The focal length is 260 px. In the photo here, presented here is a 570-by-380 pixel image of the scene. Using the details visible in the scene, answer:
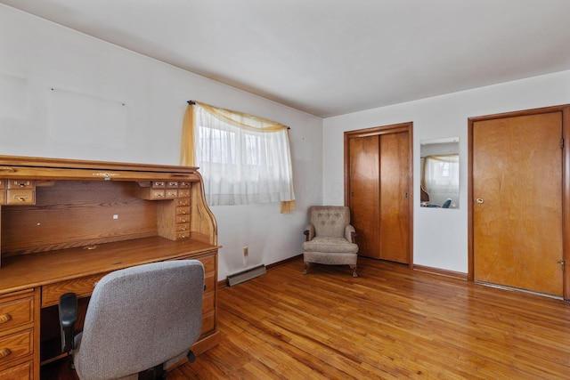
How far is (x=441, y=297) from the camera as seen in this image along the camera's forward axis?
9.20 feet

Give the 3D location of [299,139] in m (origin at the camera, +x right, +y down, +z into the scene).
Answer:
(0.24, -0.82, 4.20)

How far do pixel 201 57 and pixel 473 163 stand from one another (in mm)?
3382

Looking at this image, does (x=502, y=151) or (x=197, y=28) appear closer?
(x=197, y=28)

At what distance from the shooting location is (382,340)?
6.70 ft

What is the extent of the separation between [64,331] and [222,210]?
198 centimetres

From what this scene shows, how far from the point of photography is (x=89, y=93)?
2.08 meters

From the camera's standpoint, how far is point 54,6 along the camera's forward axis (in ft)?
5.72

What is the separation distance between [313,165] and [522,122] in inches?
107

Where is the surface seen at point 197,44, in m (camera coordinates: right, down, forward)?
(-0.74, -1.23, 2.18)

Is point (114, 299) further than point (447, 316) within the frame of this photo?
No

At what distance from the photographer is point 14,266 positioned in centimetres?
148

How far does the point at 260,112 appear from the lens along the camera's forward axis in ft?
11.6

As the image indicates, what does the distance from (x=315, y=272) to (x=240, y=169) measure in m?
1.75

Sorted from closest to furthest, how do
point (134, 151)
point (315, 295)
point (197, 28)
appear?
point (197, 28) → point (134, 151) → point (315, 295)

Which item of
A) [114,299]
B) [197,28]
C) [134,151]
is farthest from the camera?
[134,151]

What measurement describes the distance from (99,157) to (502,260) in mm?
4381

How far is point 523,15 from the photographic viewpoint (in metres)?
1.82

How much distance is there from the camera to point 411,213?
3744mm

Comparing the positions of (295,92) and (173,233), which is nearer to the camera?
(173,233)

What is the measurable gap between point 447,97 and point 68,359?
4.66 m

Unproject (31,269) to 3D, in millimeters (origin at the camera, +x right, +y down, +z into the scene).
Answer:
(-1397, 437, 1427)

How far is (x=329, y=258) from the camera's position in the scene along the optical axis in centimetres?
344
